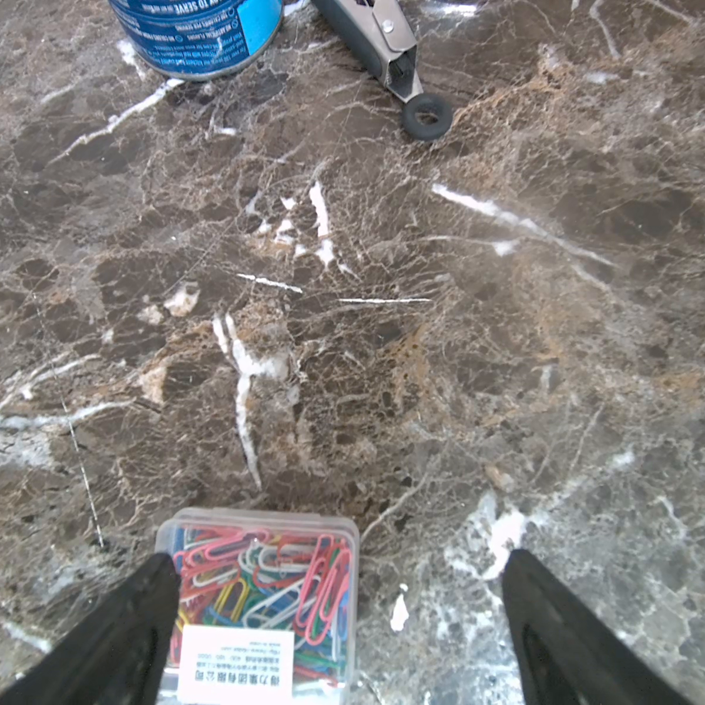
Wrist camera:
[INFO] width (the small black wheel at x=426, y=113) (inches): 0.9
